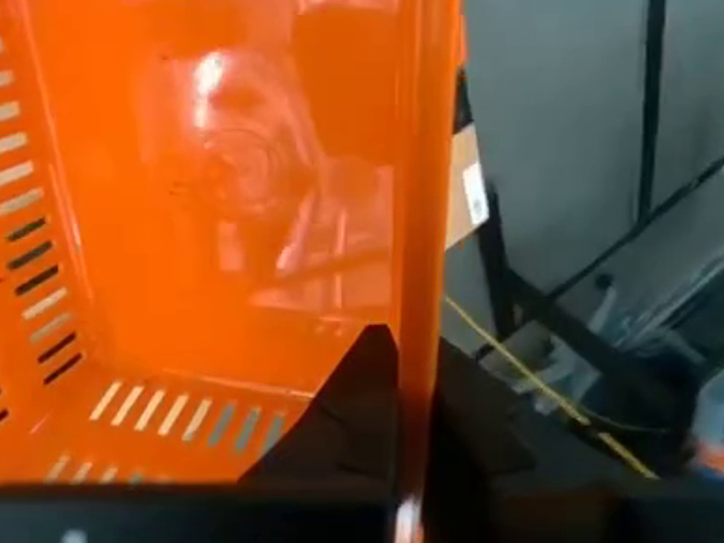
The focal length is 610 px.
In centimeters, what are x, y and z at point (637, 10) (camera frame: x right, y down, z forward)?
(76.4, -72.9, 171.0)

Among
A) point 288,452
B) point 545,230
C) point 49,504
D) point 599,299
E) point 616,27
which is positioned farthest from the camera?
point 599,299

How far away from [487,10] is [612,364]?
96.1 centimetres

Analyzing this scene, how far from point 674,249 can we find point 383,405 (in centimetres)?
287.5

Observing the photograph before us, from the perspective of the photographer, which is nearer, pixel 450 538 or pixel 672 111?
pixel 450 538

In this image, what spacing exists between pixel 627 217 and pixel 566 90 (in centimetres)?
75.9

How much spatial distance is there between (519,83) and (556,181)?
17.30 inches

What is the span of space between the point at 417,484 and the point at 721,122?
8.652 ft

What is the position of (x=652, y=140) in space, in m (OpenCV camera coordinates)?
(0.986, -0.447, 2.109)

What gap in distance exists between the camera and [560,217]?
2.06m

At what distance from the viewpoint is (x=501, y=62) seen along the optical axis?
1540 mm

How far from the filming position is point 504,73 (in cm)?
156.9

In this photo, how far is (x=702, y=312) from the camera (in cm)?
273.8

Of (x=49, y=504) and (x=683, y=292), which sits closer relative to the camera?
(x=49, y=504)

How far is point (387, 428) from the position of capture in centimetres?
7.0

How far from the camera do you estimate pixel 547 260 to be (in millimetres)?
2151

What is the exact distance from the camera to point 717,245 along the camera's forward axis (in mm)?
2867

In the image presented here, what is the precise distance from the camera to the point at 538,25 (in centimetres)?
153.4

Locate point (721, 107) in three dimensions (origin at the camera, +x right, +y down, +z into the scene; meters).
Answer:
(1.288, -0.592, 2.231)

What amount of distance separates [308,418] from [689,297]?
3.12 meters

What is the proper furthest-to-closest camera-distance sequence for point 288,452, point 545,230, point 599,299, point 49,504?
point 599,299
point 545,230
point 288,452
point 49,504

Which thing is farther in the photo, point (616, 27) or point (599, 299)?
point (599, 299)

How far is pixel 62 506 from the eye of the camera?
33 mm
